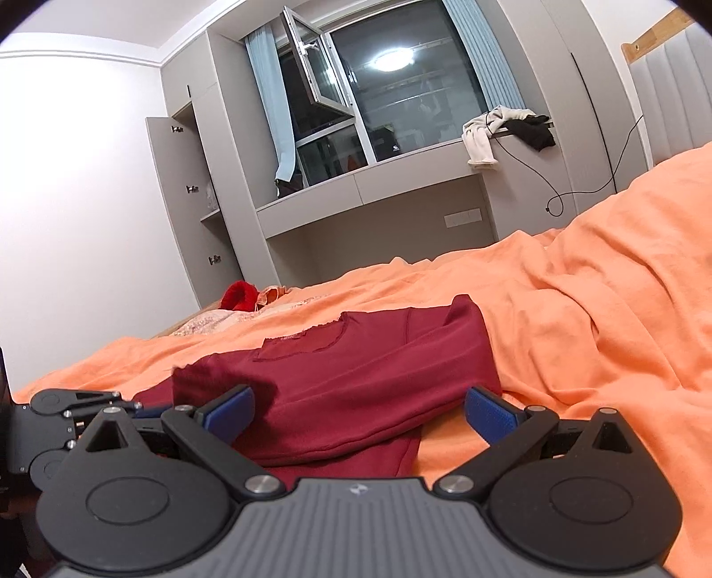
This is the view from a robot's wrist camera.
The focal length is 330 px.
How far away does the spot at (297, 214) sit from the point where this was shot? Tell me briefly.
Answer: Looking through the camera, the spot at (297, 214) is about 1.96 m away.
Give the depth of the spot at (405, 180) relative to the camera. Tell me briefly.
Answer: From the viewpoint of this photo, the spot at (405, 180) is 1.69 m away.
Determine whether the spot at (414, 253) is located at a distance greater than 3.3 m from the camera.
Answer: no
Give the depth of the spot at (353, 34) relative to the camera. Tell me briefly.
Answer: The spot at (353, 34) has a depth from the camera of 2.09 m.
